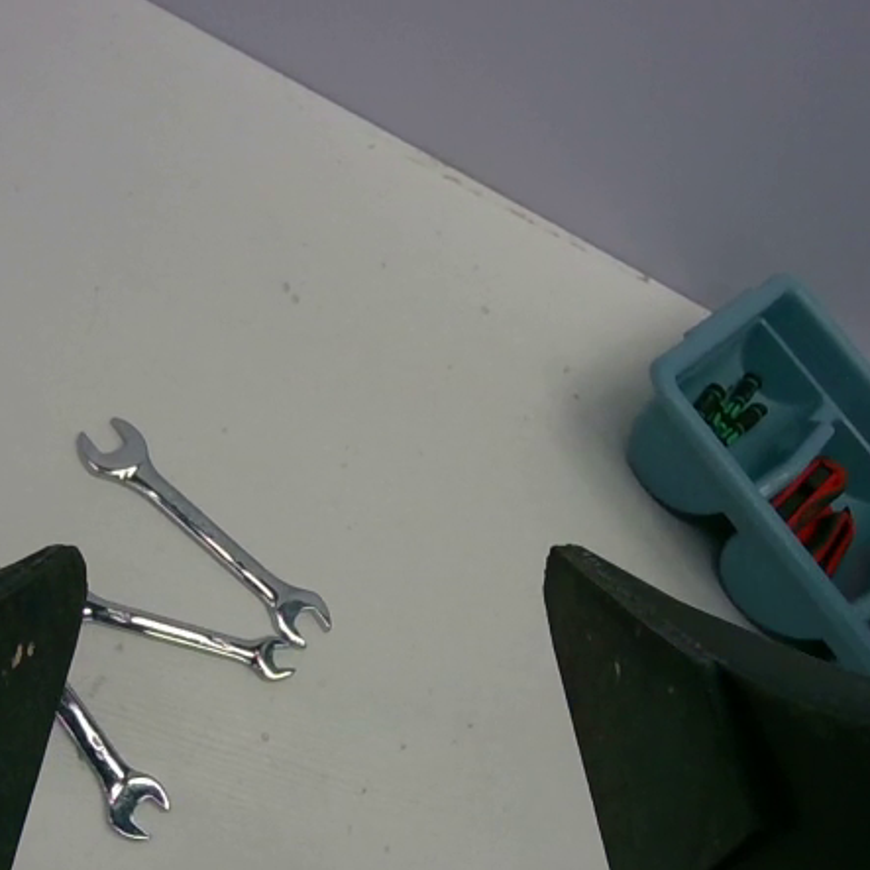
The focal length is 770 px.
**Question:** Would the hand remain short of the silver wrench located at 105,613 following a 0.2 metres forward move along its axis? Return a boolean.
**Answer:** False

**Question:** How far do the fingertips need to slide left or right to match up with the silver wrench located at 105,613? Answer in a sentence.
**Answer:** In the left-right direction, the silver wrench located at 105,613 is displaced from the claw by 4.7 inches left.

